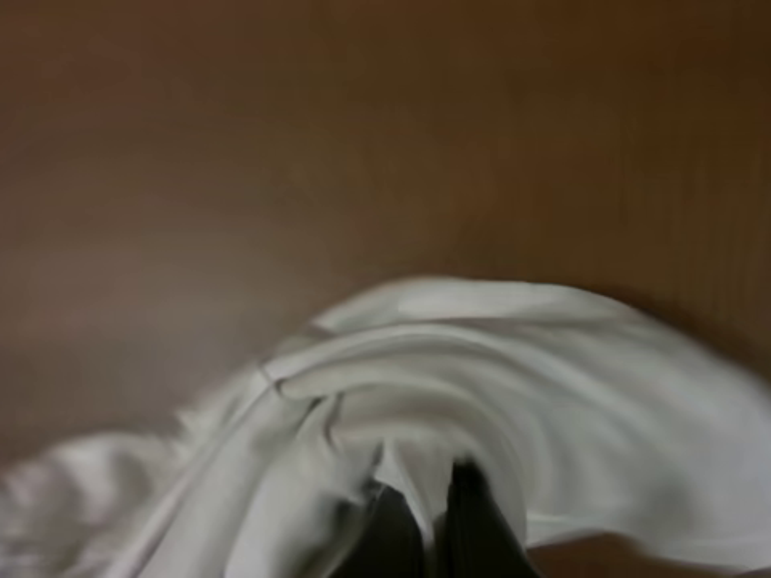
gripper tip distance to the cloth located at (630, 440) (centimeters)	9
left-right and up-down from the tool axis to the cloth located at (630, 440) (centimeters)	right by 6; down by 4
